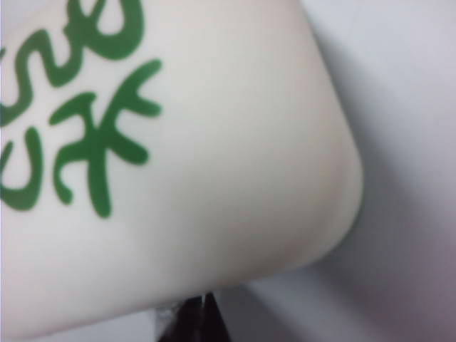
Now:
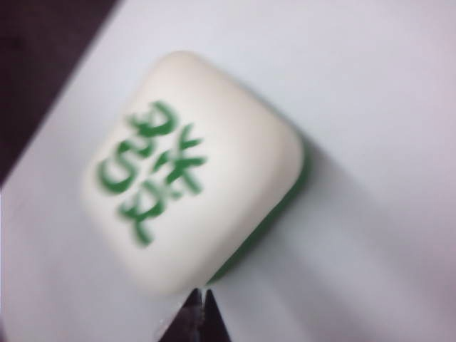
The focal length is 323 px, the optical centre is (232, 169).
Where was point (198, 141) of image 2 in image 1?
moved
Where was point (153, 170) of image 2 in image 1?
moved
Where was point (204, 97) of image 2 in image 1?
out of view
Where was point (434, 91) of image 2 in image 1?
out of view
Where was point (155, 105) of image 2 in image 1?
out of view
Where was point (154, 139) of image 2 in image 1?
moved
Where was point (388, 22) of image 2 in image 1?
out of view
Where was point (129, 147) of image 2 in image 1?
moved
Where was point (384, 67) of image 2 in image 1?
out of view
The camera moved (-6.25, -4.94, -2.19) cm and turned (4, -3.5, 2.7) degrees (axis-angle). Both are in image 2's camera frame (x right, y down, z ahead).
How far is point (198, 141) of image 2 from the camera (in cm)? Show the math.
In image 1: it moved, so can't triangulate
Estimated depth ≈ 12.7 cm
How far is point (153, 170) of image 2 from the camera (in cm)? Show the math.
In image 1: it moved, so can't triangulate
Estimated depth ≈ 13.5 cm
